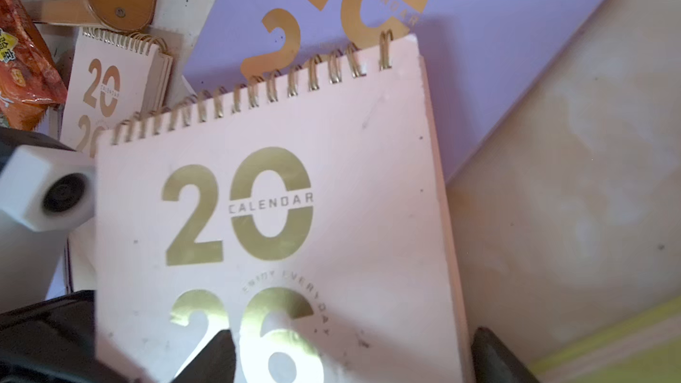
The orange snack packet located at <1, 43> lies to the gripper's left.
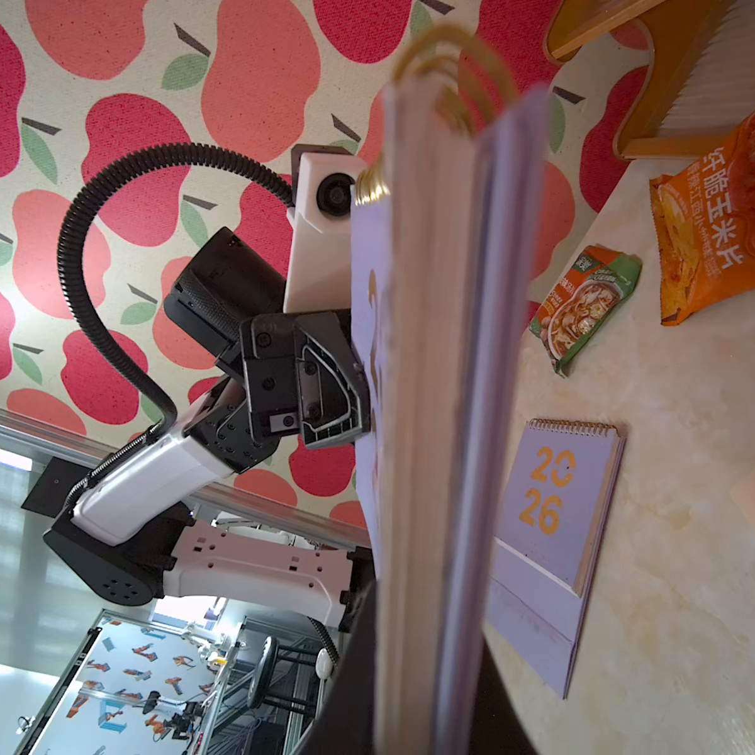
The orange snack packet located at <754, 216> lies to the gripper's right.
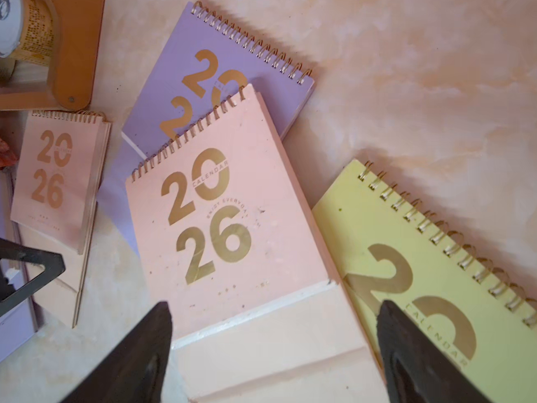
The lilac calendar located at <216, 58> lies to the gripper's left.
